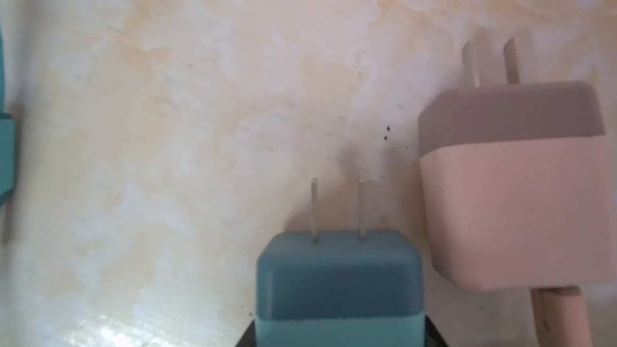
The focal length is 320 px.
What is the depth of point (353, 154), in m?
0.102
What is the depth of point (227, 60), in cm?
10.2
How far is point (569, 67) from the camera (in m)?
0.103
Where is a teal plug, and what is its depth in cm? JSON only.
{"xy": [339, 322], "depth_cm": 7.3}
